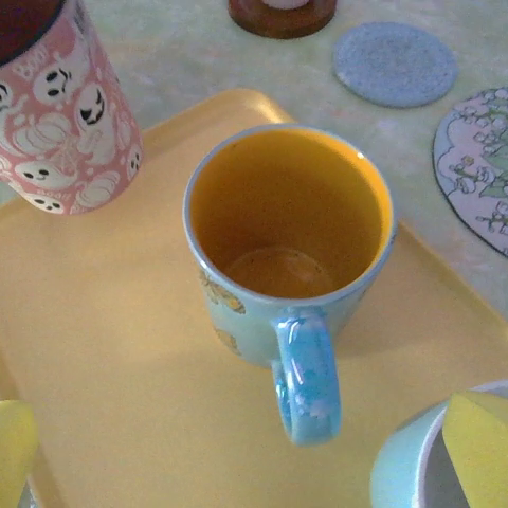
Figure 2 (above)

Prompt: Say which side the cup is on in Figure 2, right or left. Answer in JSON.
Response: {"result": "left"}

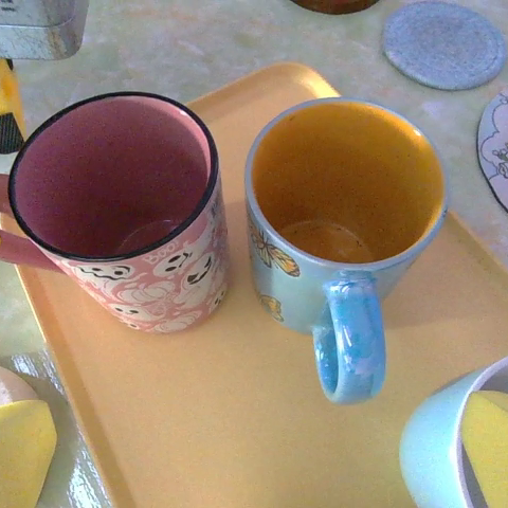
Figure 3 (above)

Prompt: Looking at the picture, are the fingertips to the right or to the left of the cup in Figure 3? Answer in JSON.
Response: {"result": "right"}

